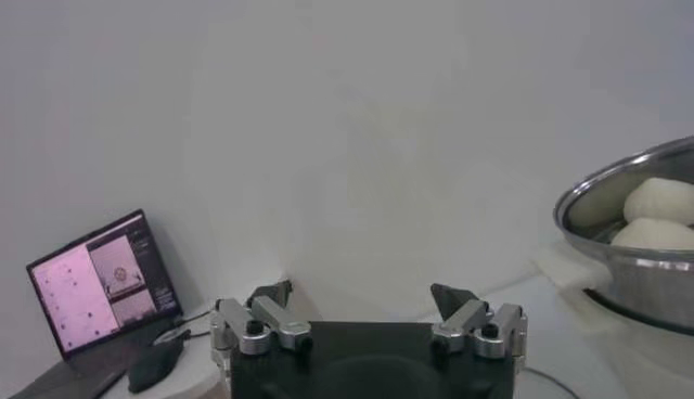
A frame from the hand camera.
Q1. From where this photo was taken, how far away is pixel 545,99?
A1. About 634 millimeters from the camera.

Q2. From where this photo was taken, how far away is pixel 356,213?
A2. About 731 millimeters from the camera.

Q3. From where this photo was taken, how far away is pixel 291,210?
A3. About 750 millimeters from the camera.

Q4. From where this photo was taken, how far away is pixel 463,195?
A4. About 693 millimeters from the camera.

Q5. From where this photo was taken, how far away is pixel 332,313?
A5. About 782 millimeters from the camera.

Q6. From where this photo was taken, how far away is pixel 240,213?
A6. About 769 millimeters from the camera.

